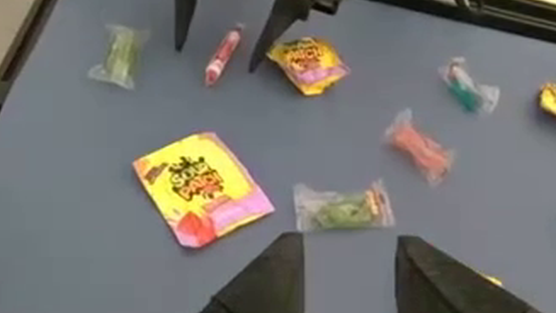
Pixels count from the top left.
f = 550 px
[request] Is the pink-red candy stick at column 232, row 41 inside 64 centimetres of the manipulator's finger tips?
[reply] yes
